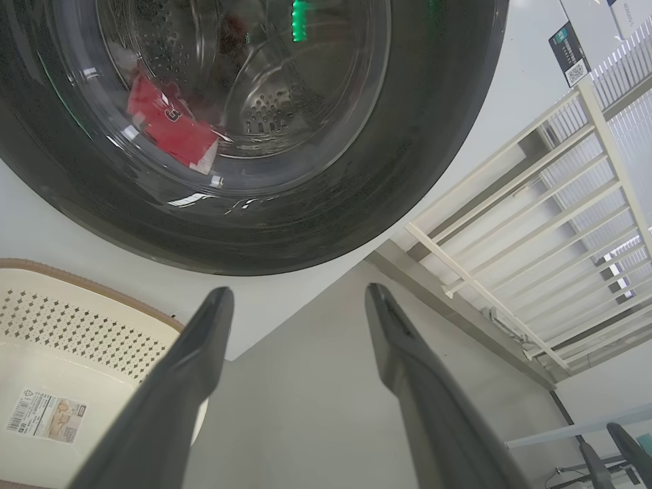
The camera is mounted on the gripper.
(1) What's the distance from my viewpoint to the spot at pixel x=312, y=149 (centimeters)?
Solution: about 39.3 cm
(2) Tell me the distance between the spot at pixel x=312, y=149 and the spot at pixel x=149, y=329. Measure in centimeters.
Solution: about 33.7 cm
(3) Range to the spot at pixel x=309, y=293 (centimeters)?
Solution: about 52.4 cm
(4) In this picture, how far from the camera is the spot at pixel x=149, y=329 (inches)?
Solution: about 18.0 in
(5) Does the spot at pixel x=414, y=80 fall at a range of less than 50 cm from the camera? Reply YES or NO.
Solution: YES
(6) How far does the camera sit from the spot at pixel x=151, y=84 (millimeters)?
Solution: about 388 mm
